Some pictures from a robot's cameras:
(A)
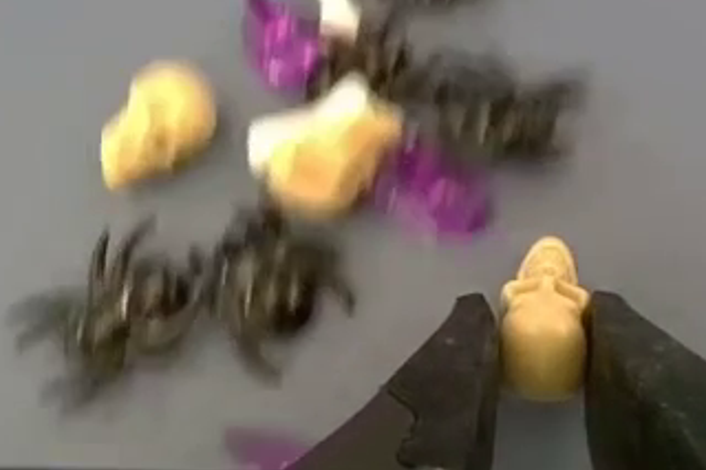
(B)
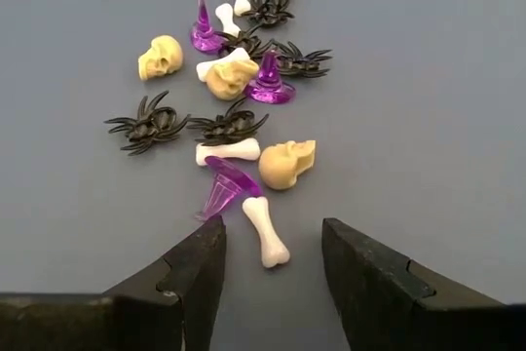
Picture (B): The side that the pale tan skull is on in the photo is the left.
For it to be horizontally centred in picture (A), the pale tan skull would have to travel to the left.
